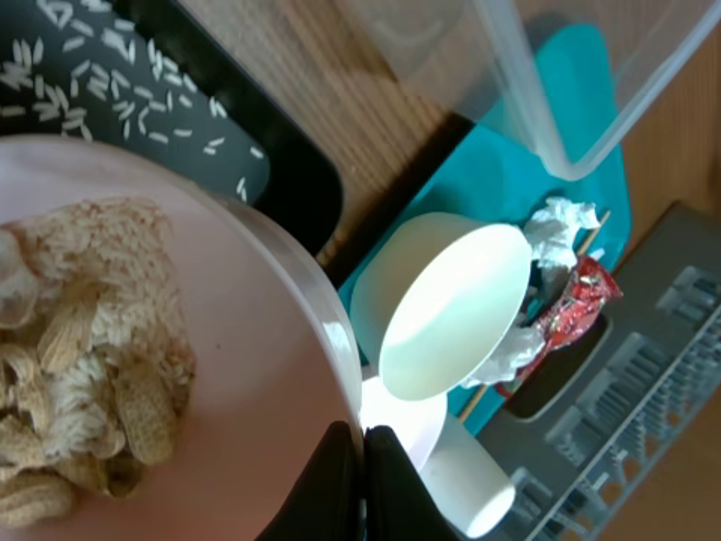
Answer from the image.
- Along the viewing direction, how far away is the spot at pixel x=101, y=93?
[a] 0.044m
[b] 0.084m
[c] 0.023m
[d] 0.158m
- d
- Figure out the depth difference between the spot at pixel x=579, y=370 and the closer spot at pixel x=442, y=412
[a] 0.215m
[b] 0.065m
[c] 0.097m
[d] 0.144m
- d
- What's the 3D distance the spot at pixel x=469, y=505 to the spot at pixel x=579, y=370?
[a] 0.436m
[b] 0.223m
- b
